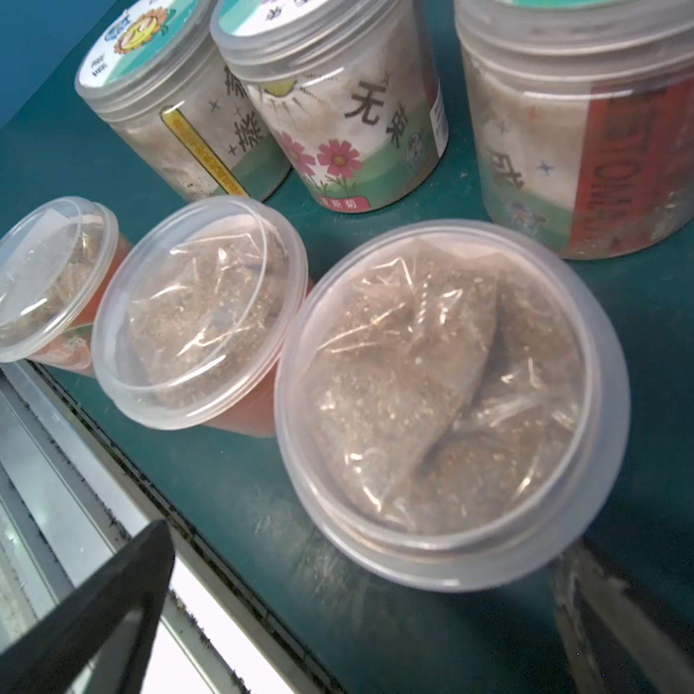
Question: Along the gripper's pointing direction, would the sunflower-lidded jar at (331,63) lie beyond a 0.06 meters advance? Reply YES or NO.
Answer: YES.

Question: What's the left-right separation from the fingertips to the sunflower-lidded jar at (331,63)? Round it.
Answer: Left by 0.01 meters.

Question: For alignment with the sunflower-lidded jar at (331,63), how much vertical motion in the tool frame does the gripper need? Round it.
Answer: Up by 0.11 meters.

